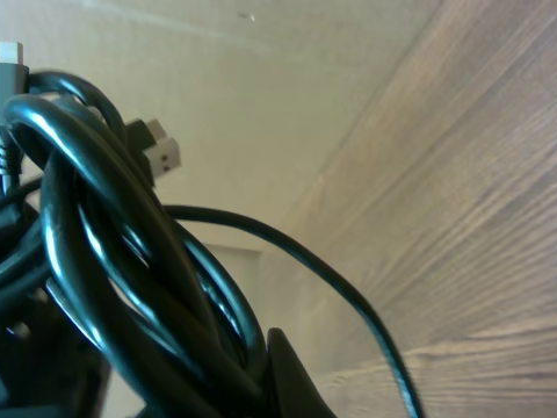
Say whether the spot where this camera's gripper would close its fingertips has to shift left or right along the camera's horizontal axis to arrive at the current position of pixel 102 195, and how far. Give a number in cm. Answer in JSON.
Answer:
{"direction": "left", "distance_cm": 2.8}

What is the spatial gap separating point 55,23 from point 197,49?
196 mm

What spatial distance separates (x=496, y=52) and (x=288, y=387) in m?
0.427

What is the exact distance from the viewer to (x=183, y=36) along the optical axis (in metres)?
0.513

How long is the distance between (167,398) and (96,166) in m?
0.046

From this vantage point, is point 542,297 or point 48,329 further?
point 542,297

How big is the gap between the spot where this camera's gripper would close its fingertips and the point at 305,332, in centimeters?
66.9

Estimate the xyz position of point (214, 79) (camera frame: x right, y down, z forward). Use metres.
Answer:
(-0.101, -0.201, 0.578)

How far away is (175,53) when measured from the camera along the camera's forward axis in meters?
0.536

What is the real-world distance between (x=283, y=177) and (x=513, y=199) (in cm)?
49.6

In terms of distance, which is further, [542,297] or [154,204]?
[542,297]

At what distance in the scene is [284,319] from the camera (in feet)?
2.773

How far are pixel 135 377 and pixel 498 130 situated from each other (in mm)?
398

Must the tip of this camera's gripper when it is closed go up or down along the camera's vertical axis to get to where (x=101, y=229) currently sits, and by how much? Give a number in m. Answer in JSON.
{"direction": "up", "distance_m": 0.030}

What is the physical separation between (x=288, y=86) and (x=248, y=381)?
1.867 feet

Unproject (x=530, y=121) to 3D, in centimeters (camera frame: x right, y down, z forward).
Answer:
(21.7, -7.6, 33.8)

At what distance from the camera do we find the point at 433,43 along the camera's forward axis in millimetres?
480

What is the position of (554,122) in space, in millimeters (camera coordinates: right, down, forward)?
(222, -70, 318)

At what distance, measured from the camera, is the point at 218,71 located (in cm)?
56.6

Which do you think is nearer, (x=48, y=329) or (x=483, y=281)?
(x=48, y=329)

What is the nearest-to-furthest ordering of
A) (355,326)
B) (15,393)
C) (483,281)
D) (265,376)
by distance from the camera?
(265,376), (15,393), (483,281), (355,326)

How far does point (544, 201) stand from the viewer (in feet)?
1.037

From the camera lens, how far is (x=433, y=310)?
0.416 metres

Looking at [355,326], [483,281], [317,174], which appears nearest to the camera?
[483,281]

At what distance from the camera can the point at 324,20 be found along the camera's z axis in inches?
19.59

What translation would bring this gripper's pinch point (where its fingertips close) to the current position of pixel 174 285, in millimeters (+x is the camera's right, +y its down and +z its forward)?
(-14, -19, -21)

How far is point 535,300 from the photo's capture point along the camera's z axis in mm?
312
